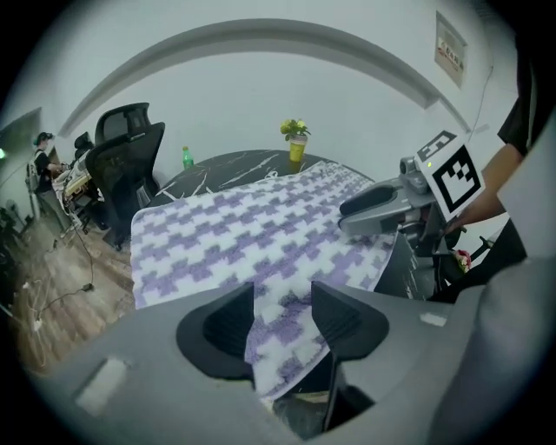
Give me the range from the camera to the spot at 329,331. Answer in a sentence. The spot at 329,331 sits 6.5 cm from the camera.
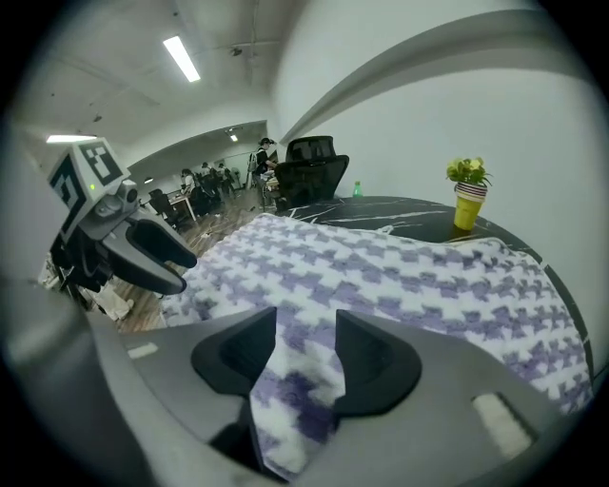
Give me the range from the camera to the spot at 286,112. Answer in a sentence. The spot at 286,112 sits 196.3 cm from the camera.
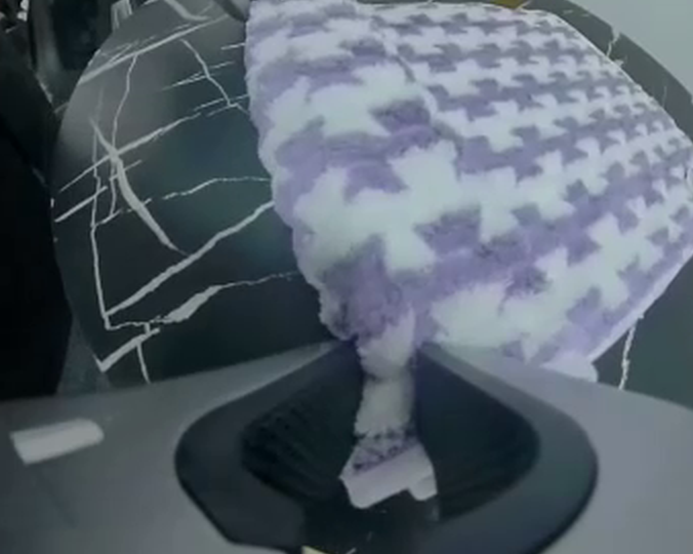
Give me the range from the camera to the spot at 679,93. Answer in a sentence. The spot at 679,93 sits 24.7 cm from the camera.
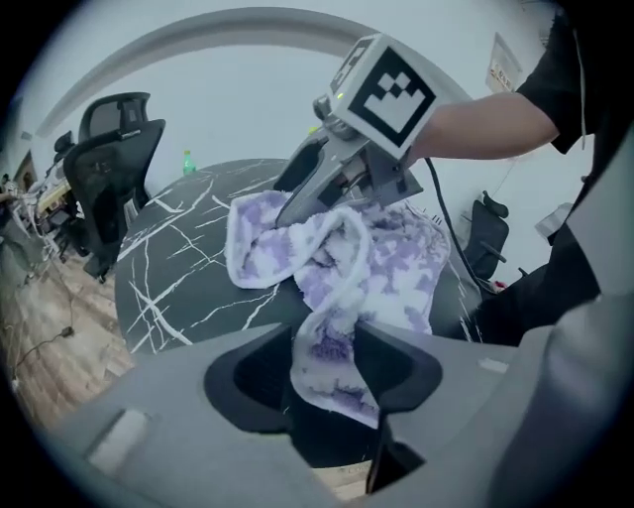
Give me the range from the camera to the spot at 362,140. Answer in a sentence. The spot at 362,140 sits 9.6 cm from the camera.
